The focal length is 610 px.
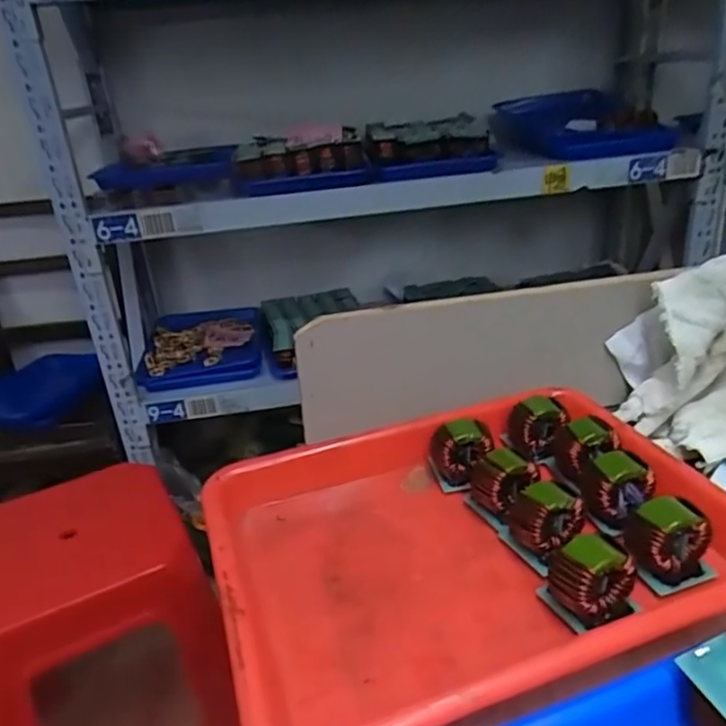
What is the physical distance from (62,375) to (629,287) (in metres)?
1.31

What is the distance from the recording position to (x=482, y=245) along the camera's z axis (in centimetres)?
143.8

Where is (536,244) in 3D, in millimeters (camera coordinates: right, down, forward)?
(436, -296, 1537)

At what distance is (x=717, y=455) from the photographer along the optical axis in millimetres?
477

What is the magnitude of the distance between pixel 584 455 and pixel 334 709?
26.0cm

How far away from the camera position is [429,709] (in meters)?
0.30

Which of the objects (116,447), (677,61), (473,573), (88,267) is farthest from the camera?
(677,61)

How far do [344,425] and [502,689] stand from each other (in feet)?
0.95

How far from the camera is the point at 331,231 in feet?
3.91

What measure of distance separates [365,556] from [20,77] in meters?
1.07

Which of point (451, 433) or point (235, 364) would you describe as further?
point (235, 364)

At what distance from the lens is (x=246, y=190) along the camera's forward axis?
1.10 m

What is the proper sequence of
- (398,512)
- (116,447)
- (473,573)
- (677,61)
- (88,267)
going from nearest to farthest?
1. (473,573)
2. (398,512)
3. (88,267)
4. (116,447)
5. (677,61)

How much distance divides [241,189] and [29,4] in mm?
427

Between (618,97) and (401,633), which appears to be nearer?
(401,633)

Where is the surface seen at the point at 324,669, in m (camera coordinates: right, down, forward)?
(-0.022, 0.178, 0.355)

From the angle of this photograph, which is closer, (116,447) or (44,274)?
(116,447)

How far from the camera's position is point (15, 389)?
1.42m

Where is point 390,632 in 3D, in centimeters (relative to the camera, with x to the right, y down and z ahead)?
(1.7, 16.4, 37.4)

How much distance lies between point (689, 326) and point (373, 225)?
77.8 centimetres

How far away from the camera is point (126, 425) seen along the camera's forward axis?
1240 millimetres

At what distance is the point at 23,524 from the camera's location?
0.91 meters

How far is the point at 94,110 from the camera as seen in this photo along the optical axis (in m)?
1.32
